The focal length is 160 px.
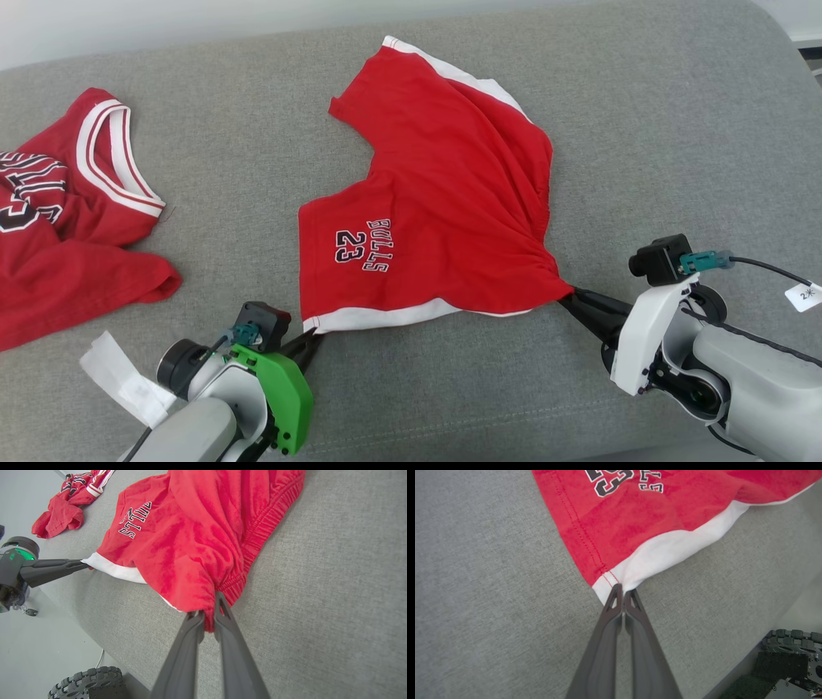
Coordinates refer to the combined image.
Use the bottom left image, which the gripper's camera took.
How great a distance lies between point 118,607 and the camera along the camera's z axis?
19.0 cm

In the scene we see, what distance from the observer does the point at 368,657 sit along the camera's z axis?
8.7 cm

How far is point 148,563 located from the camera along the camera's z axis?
0.507 feet

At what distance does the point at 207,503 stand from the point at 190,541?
0.04m

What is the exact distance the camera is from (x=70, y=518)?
11.55 inches

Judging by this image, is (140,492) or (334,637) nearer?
(334,637)

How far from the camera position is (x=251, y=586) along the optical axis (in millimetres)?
128

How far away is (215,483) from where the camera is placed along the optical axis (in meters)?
0.14

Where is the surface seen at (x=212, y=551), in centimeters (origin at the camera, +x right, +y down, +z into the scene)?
(0.7, -2.6, 12.7)

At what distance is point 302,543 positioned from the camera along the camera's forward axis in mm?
121

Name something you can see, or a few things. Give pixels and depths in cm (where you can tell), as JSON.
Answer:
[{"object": "wheel", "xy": [92, 681]}, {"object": "garment", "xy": [190, 530], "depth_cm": 15.2}]

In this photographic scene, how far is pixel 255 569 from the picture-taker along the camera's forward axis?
130 millimetres

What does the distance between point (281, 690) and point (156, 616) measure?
122 mm

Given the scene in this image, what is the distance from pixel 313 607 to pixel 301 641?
24 mm

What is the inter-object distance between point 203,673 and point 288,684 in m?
0.06

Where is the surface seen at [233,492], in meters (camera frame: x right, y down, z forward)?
(0.026, -0.081, 0.137)

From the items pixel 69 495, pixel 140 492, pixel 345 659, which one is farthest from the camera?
pixel 69 495

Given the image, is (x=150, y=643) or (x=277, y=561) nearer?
(x=277, y=561)
